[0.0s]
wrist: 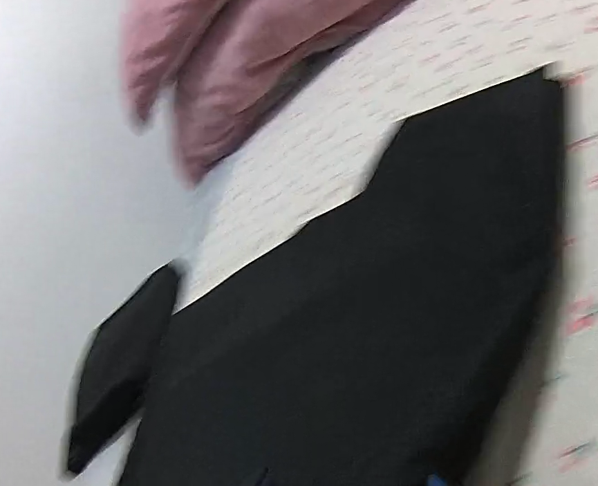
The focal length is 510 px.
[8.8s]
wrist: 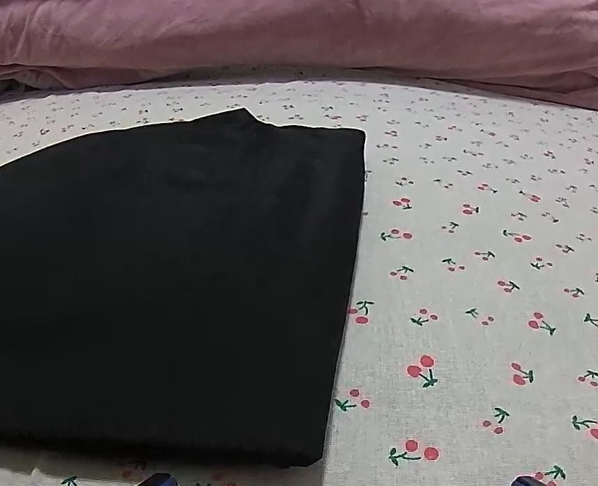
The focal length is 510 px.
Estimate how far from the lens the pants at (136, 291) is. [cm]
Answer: The camera is 23.1 centimeters from the pants at (136, 291).
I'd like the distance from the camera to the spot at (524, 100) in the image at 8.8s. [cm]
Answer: Approximately 61.8 centimeters.
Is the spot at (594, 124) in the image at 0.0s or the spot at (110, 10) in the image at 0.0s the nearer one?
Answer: The spot at (594, 124) in the image at 0.0s is closer.
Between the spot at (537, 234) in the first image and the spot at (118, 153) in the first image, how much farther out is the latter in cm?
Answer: I'd say 129.7 centimeters.
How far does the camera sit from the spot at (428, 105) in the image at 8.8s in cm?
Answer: Depth: 54.4 centimeters.
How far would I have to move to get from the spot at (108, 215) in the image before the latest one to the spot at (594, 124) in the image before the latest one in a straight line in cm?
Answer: About 141.0 centimeters, straight-line.
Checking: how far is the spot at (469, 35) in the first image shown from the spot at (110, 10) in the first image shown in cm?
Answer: About 161.1 centimeters, straight-line.
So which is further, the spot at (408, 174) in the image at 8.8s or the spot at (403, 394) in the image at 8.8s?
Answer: It's the spot at (408, 174) in the image at 8.8s.
